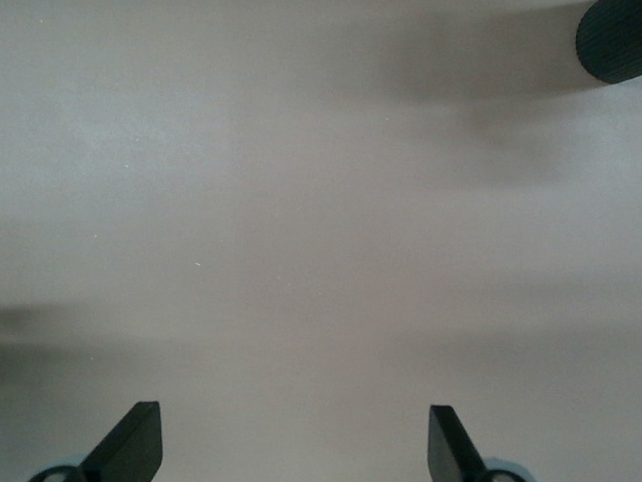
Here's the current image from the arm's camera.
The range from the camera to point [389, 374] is 57 cm.
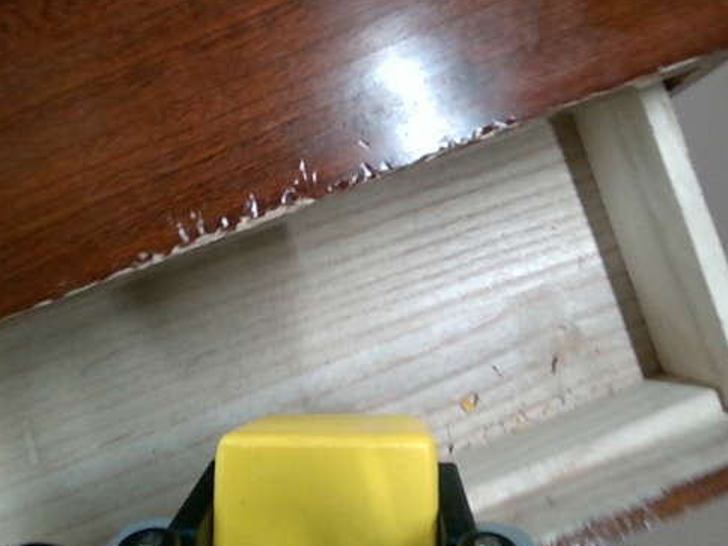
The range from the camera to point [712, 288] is 20 cm.
